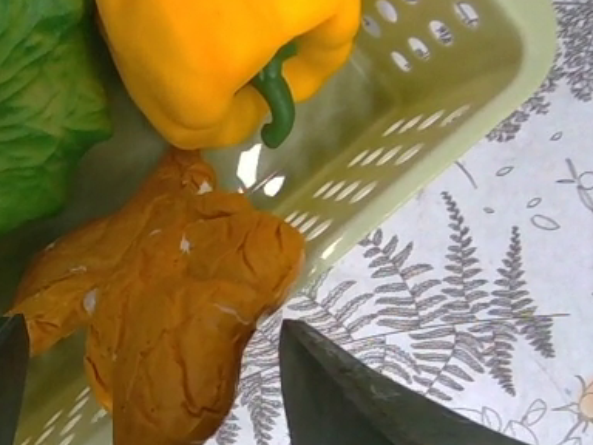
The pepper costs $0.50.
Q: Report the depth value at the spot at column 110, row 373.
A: 14.4 centimetres.
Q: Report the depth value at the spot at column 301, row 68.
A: 20.6 centimetres.
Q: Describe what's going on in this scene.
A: A pale green basket with slotted sides holds a yellow-orange bell pepper, something green and leafy, and a wrinkled orange-brown object. It sits on a white surface printed with ferns and other plants. Dark gripper fingers reach in from the bottom of the view.
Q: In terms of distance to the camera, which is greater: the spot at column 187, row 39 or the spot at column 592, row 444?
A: The spot at column 592, row 444.
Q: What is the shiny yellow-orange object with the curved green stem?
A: It looks like a bell pepper.
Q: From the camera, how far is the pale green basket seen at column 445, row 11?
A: 18.3 centimetres.
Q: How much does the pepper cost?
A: $0.50
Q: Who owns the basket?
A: I can't tell from the photo who owns the basket.
